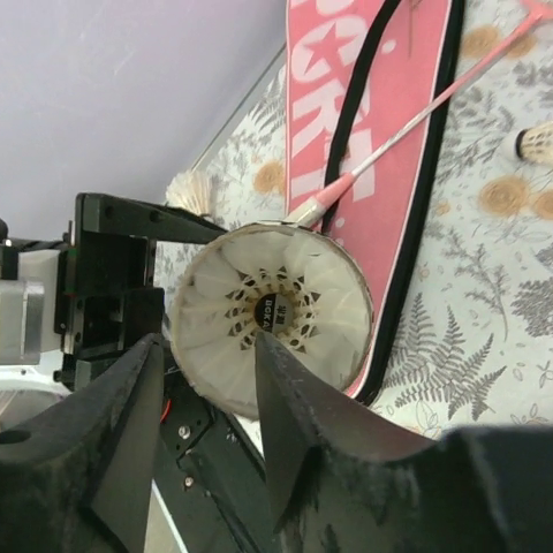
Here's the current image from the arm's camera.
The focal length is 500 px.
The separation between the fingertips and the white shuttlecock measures 1.7 inches.
